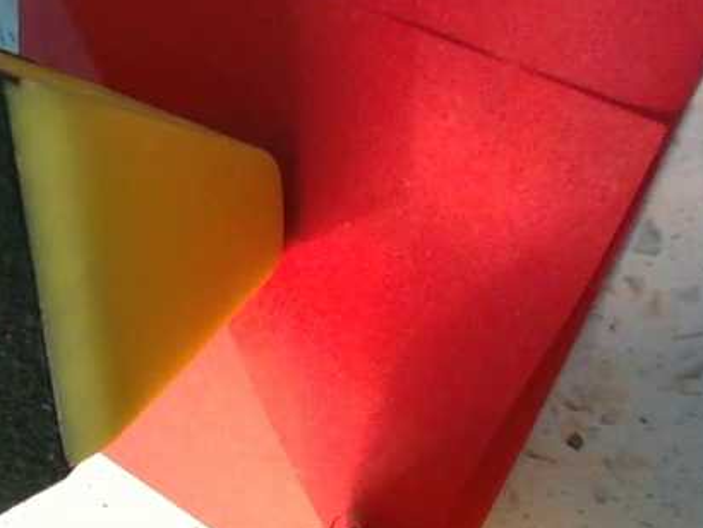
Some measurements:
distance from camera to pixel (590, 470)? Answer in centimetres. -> 7.9
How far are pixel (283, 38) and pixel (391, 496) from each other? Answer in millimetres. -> 63
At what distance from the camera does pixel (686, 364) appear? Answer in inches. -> 2.8
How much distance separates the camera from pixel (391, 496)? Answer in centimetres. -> 9.3
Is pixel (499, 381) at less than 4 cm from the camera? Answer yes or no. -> no
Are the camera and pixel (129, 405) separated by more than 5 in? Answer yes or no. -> no
